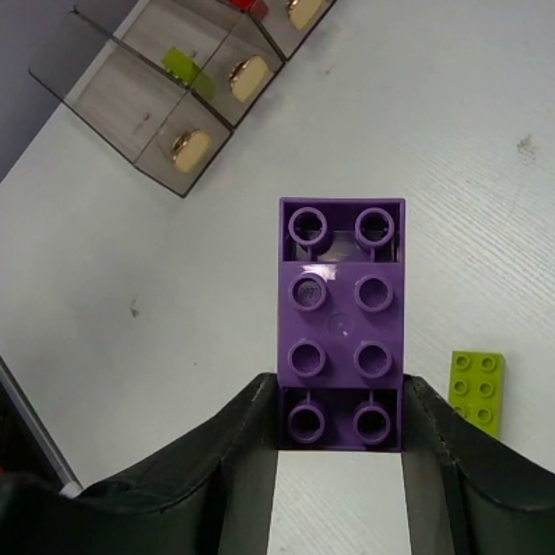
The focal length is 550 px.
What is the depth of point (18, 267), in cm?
57.7
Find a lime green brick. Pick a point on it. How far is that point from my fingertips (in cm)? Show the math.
Where the fingertips would meet: pixel (339, 386), depth ≈ 14.9 cm
Lime green brick: pixel (476, 373), depth ≈ 34.9 cm
Ahead = object depth − fingertip depth = 34.9 − 14.9 = 20.0 cm
Right of the fingertips ≈ 8.7 cm
Down from the fingertips ≈ 2.0 cm
Distance = √(ahead² + right² + down²) = √(20.0² + 8.7² + 2.0²) = 21.9 cm
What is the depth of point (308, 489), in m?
0.39
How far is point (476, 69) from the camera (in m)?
0.42
